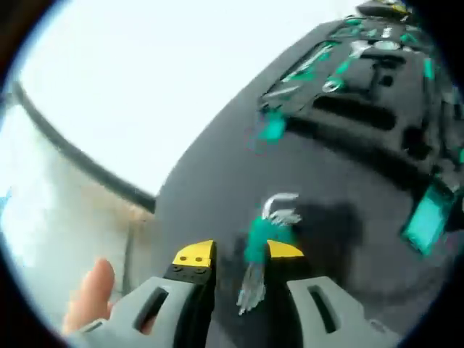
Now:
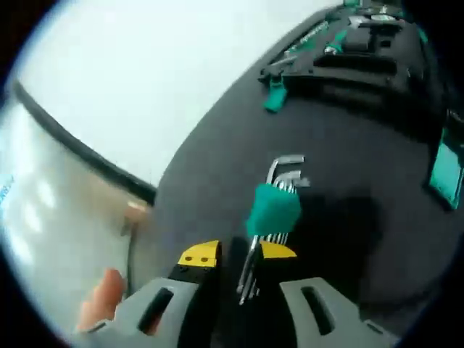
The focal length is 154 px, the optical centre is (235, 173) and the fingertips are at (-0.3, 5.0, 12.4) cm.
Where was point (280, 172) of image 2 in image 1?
[276, 208]
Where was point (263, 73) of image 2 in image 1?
[261, 102]
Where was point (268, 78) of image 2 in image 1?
[266, 109]
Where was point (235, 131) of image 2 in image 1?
[233, 156]
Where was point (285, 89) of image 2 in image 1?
[282, 123]
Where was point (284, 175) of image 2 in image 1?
[280, 212]
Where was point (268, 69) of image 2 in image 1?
[266, 100]
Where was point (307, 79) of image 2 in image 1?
[303, 120]
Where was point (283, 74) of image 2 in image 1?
[280, 110]
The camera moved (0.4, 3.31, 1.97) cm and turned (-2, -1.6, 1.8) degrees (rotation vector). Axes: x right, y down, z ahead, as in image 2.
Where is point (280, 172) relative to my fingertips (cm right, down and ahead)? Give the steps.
Same point in image 1: (276, 208)
Lens distortion: small
Corrected for the turn = (276, 208) rotated by (2, 1.6, -1.8) degrees = (281, 201)
Parallax in y = 201 - 172 = 29 px
Pixels from centre = 201 - 173 = 28 px
Depth = (focal length · move down - pixels from centre · move ahead) / parallax = (154 · 3.31 - 28 · 1.97) / 29 = (509.74 - 55.16) / 29 = 454.58 / 29 = 15.7 cm
Right of the camera ≈ 4.8 cm
Down from the camera ≈ -0.2 cm
From the fingertips = (right, down, depth) - fingertips = (4.8, -0.2, 15.7) - (-0.3, 5.0, 12.4) = (5.1, -5.2, 3.3) cm
Between the fingers? no
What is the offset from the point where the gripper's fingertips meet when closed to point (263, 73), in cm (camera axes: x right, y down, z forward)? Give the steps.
Same point in image 1: (261, 102)
Lens distortion: too large to triangulate
Depth ≈ 22.2 cm
Right of the camera ≈ 4.9 cm
Down from the camera ≈ -17.4 cm
From the fingertips = (right, down, depth) - fingertips = (4.9, -17.4, 22.2) - (-0.3, 5.0, 12.4) = (5.2, -22.4, 9.8) cm
Between the fingers? no
